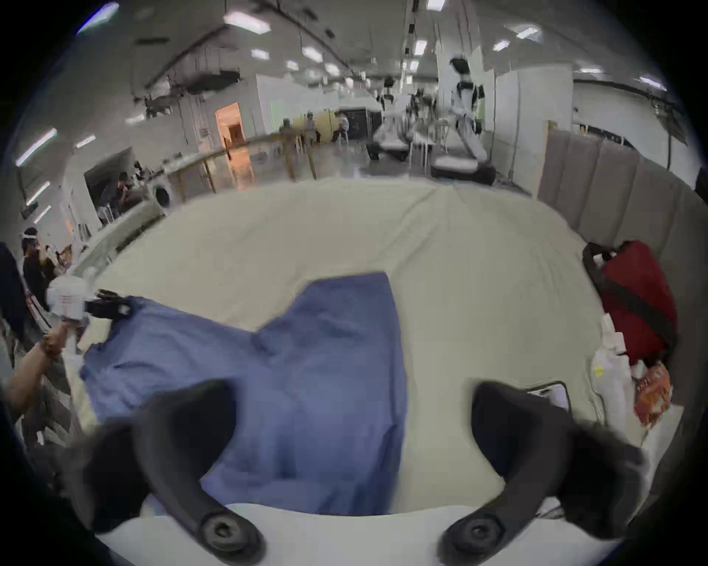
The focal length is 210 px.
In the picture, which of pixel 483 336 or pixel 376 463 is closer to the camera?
pixel 376 463

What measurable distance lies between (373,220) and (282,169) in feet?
14.773

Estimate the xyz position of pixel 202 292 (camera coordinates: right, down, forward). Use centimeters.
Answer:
(-29.1, 1.8, 33.6)

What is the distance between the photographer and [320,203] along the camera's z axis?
1.994 feet

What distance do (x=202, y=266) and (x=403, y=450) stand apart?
51.4cm

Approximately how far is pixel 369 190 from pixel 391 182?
14.0 centimetres

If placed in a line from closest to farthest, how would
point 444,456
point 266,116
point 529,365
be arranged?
point 444,456
point 529,365
point 266,116

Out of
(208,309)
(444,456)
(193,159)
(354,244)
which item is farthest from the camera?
(193,159)

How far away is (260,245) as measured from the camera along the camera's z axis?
443 millimetres

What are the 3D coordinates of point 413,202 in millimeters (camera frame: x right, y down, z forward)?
(175, -239, 572)

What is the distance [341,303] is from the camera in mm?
282

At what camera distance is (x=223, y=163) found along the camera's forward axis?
5.525m

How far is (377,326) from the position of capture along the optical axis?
0.815 ft

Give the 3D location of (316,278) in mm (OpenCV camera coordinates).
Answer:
(-61, -8, 340)

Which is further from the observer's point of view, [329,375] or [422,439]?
[329,375]

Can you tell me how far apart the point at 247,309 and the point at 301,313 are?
0.316ft

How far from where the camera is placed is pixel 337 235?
1.460ft

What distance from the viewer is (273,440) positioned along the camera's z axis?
0.157 m

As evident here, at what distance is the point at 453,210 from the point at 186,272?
0.707 meters

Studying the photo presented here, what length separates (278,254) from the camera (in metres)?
0.408

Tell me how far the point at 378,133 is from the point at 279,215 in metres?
3.337

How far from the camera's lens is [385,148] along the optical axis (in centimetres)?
292.5

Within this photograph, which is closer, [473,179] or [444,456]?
[444,456]
